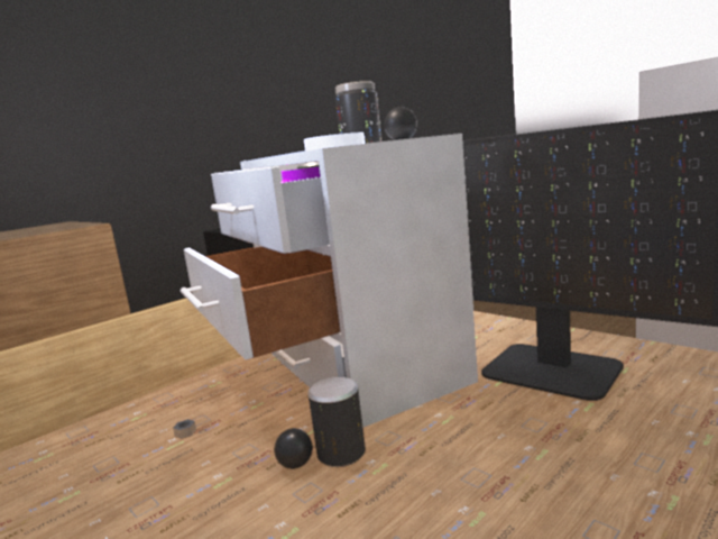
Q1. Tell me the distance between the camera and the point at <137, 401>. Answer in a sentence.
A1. From the viewpoint of this photo, the point at <137, 401> is 1015 mm away.

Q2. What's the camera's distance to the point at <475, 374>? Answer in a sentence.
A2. The estimated depth of the point at <475, 374> from the camera is 923 mm.

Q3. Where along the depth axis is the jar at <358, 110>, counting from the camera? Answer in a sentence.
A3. Looking through the camera, the jar at <358, 110> is about 960 mm away.

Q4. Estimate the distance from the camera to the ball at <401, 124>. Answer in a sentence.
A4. Measured from the camera, the ball at <401, 124> is 833 mm away.

